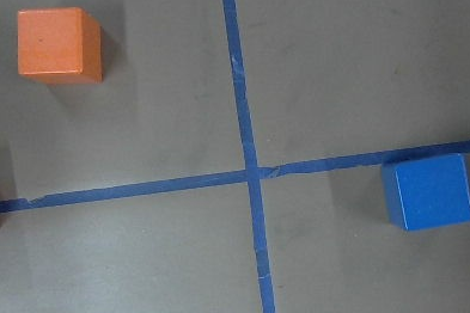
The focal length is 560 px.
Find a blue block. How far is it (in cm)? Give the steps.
Location: (426, 189)
Edge pixels: (422, 159), (433, 226)
Apparent size = √((433 − 422)² + (226 − 159)²) = 68 px
True size ≈ 4.8 cm
Distance = focal length × true size / apparent size = 560 × 4.8 / 68 = 39.5 cm
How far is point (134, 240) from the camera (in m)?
0.46
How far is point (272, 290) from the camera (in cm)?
45.6
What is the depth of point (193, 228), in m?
0.46
